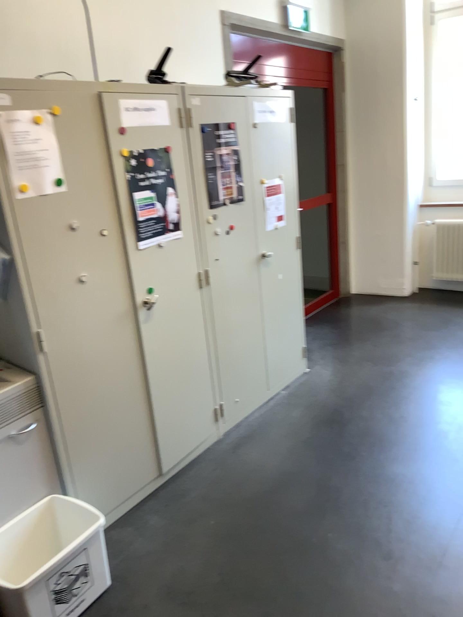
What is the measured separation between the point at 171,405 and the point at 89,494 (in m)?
0.59

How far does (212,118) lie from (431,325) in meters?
2.63

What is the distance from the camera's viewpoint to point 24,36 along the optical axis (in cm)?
234

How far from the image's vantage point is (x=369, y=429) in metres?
2.88

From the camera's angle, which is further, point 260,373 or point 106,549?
point 260,373

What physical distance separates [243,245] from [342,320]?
6.19 ft

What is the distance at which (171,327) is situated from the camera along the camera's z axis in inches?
101

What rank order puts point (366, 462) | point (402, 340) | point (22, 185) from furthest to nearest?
point (402, 340) > point (366, 462) > point (22, 185)

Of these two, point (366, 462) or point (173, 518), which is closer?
point (173, 518)

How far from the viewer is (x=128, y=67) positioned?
2.84 metres

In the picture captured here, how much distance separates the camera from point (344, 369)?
3.67 meters

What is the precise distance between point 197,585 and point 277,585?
300mm

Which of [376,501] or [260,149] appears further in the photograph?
[260,149]

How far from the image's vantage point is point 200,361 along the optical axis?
2812 mm

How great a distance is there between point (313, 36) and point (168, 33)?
6.16 ft

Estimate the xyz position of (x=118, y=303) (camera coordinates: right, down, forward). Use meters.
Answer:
(-0.50, 0.01, 2.28)

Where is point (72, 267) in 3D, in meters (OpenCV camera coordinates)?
(-0.64, -0.14, 2.06)

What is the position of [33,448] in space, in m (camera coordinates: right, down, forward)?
(-0.78, 0.58, 2.02)

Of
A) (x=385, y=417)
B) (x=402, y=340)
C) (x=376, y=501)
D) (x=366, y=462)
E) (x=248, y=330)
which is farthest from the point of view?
(x=402, y=340)

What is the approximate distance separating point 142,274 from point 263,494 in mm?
1181

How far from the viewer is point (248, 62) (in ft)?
12.9

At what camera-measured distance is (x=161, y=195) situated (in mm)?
2426

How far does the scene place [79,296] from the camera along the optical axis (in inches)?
83.0
